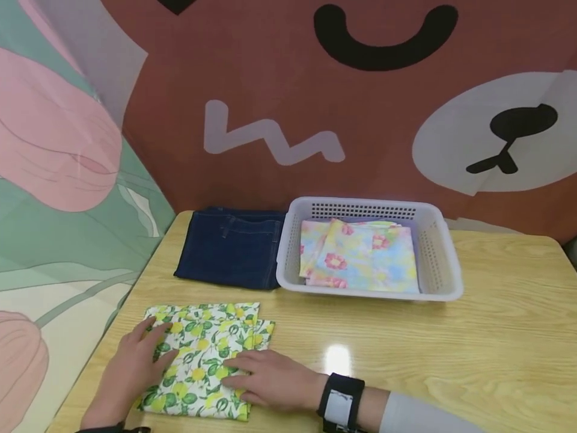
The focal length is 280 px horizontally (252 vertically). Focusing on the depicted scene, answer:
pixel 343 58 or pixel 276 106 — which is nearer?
pixel 343 58

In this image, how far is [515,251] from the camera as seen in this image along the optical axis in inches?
25.24

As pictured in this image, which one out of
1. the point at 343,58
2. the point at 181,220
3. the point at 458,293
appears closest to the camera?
the point at 343,58

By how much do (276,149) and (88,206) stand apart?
35.1 cm

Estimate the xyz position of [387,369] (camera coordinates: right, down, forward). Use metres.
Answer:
(0.179, 0.308, 0.500)

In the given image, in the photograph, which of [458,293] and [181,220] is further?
[181,220]

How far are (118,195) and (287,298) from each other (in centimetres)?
41.4

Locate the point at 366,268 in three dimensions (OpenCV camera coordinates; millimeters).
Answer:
(164, 120, 580)

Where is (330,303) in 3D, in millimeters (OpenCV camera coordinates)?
(90, 207, 601)

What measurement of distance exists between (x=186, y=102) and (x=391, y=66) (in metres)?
0.358

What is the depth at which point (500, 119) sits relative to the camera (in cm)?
44.4

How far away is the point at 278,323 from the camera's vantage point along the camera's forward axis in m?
0.577

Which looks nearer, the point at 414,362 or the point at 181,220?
the point at 414,362

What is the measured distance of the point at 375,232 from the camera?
0.643 m

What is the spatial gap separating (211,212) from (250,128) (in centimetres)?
31.6

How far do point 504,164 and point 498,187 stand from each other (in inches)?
2.46

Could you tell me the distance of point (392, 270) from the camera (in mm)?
570

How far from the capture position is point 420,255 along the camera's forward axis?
0.637 metres

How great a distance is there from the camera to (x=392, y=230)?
0.625 meters

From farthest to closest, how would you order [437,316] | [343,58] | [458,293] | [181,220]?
[181,220] → [437,316] → [458,293] → [343,58]

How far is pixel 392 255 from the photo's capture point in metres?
0.594

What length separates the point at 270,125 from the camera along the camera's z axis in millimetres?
534

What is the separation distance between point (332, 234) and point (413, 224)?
0.198 metres
